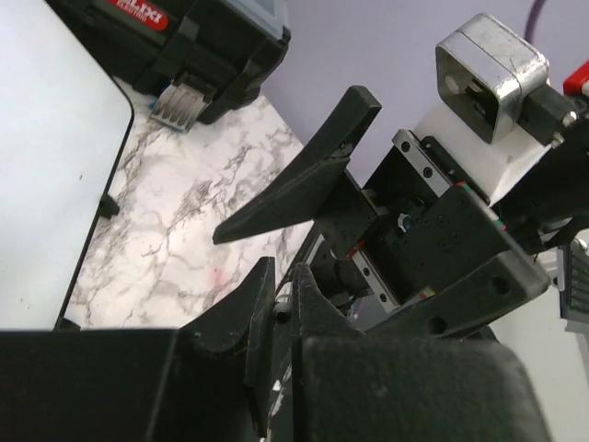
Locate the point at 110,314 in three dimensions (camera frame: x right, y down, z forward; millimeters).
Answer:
(-219, 105, 421)

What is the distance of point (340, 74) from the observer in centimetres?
75.4

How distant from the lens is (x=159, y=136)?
0.562 meters

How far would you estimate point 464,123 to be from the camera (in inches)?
7.06

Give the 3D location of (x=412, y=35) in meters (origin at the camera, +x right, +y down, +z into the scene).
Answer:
(0.216, -0.354, 0.667)

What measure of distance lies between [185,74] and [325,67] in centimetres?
35.3

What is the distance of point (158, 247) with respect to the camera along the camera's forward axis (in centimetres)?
49.5

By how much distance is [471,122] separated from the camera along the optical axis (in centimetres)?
17.3

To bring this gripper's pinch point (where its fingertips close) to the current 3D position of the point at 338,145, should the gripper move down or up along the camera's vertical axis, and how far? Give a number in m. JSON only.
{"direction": "up", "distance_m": 0.065}

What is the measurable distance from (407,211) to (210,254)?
400 millimetres

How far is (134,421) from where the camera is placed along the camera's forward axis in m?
0.030

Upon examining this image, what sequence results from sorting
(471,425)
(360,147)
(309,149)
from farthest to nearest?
1. (360,147)
2. (309,149)
3. (471,425)

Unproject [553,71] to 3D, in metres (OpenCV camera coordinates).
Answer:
(0.447, -0.268, 0.621)

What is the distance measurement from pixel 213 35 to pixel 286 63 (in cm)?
33.1

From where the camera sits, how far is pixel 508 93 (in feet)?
0.460

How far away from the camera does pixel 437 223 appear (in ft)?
0.611

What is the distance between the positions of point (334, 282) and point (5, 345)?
635 millimetres

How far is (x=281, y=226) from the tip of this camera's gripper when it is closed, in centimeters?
9.1

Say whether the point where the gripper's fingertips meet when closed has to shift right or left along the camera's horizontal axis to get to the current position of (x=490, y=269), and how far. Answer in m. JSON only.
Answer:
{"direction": "right", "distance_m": 0.090}

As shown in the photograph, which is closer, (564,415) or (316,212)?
(316,212)

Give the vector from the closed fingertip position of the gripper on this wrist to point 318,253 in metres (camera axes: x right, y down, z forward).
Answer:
(0.051, 0.039, 0.590)

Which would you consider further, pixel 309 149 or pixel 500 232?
pixel 309 149

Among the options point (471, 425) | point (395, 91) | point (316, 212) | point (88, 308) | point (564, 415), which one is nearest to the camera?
point (471, 425)

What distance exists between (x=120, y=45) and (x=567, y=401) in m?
2.584

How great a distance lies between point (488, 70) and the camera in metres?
0.143

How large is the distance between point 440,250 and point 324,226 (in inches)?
3.28

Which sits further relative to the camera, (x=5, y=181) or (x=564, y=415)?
(x=564, y=415)
